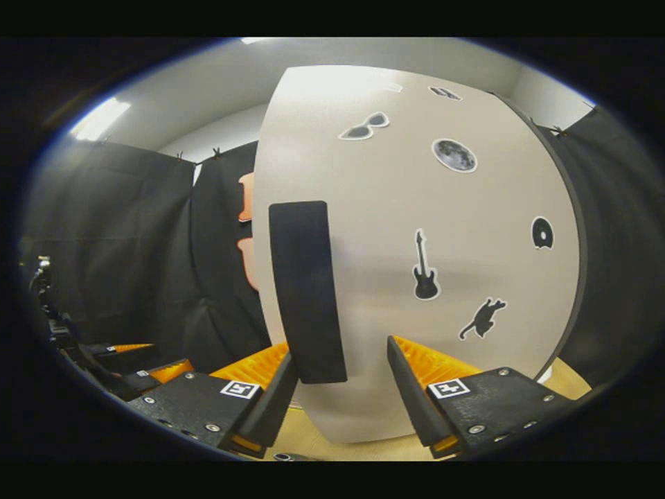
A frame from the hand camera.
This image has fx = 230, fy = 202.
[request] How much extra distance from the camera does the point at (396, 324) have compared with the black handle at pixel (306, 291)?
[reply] 0.031 metres.
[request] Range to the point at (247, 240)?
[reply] 0.948 metres.
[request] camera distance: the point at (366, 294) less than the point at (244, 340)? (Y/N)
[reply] Y.
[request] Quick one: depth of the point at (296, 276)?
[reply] 0.116 metres.
